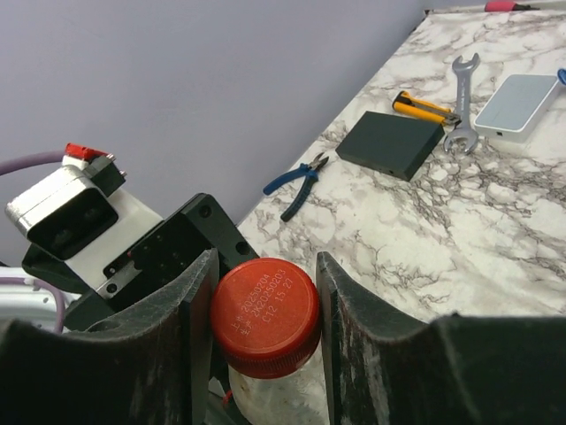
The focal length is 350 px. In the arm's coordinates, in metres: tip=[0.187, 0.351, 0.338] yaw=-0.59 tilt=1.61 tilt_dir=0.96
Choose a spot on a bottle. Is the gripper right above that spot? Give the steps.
Bottle: pixel (266, 305)
Going straight down, the gripper lands at: (456, 413)
Gap right in the image ≈ 0.007 m (measured in the arm's xy plane; from this camera angle, the point appears left of the landing spot)
Gap up in the image ≈ -0.028 m (measured in the arm's xy plane; from this camera angle, the point appears above the landing spot)
Image right, in the arm's axes = (cos(yaw), sin(yaw)) = (cos(-0.59), sin(-0.59)) = (0.831, -0.556)
Image up, in the arm's axes = (-sin(yaw), cos(yaw)) = (0.556, 0.831)
Move = gap right · image right + gap up · image up = 0.007 · (0.831, -0.556) + (-0.028) · (0.556, 0.831) = (-0.010, -0.027) m
Target = tip + move = (0.187, 0.351) + (-0.010, -0.027) = (0.177, 0.324) m
Length of the move = √((-0.010)² + (-0.027)²) = 0.029 m
Lined up (within 0.02 m)? 0.029 ≥ 0.02, so no
